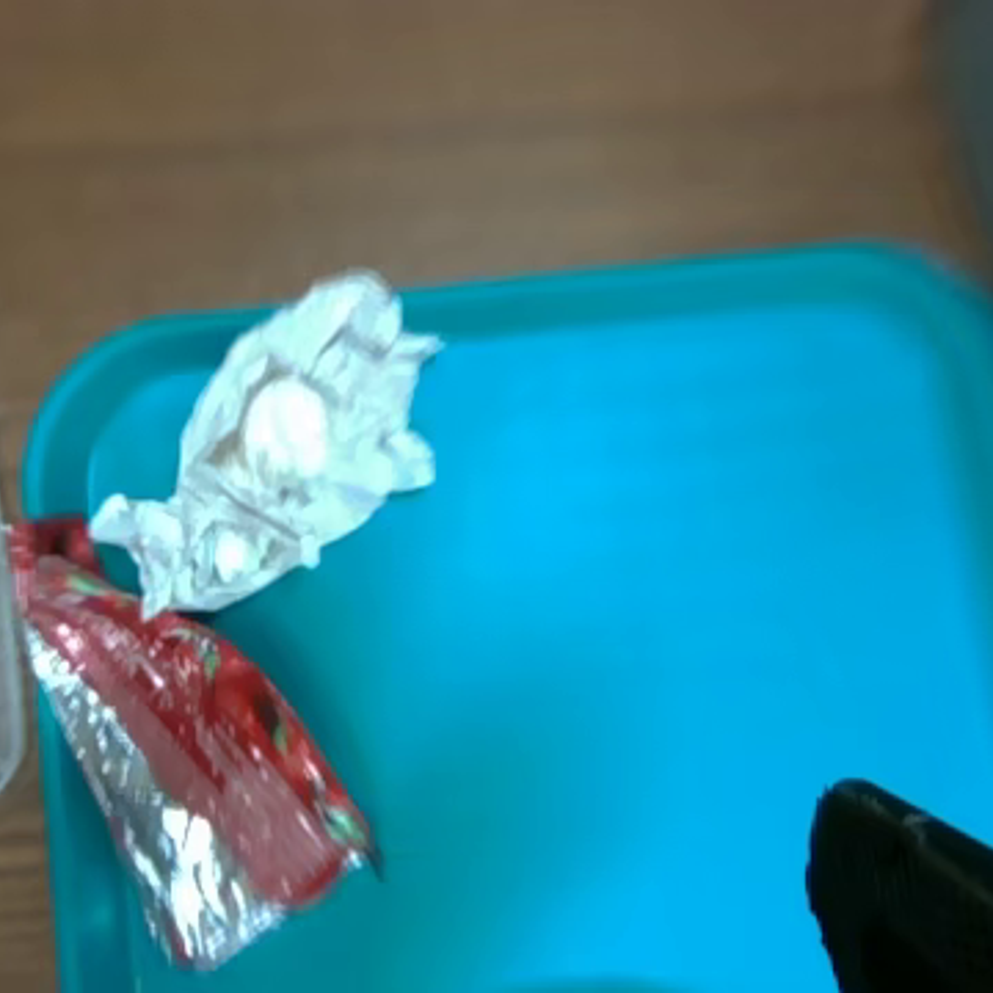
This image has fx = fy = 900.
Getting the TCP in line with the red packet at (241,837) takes 40 mm to the left and 111 mm down.
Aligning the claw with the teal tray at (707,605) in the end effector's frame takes 98 mm to the right and 81 mm down.
